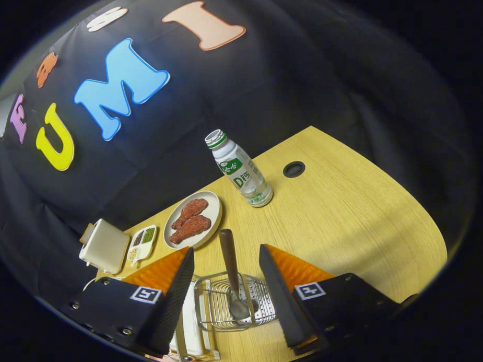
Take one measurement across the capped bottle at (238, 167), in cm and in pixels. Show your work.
Actual size ≈ 5.7 cm
Edge pixels: (227, 177), (251, 158)
Apparent size = √((251 - 227)² + (177 - 158)²) = 31 px
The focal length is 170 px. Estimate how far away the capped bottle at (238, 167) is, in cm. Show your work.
Depth = focal length × actual size / apparent size = 170 × 5.7 / 31 = 31.3 cm
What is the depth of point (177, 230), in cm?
44.6
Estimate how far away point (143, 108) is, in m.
0.47
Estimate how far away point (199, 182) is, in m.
0.61
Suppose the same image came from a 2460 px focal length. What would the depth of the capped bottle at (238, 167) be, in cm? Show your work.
Depth = focal length × actual size / apparent size = 2460 × 5.7 / 31 = 452.3 cm
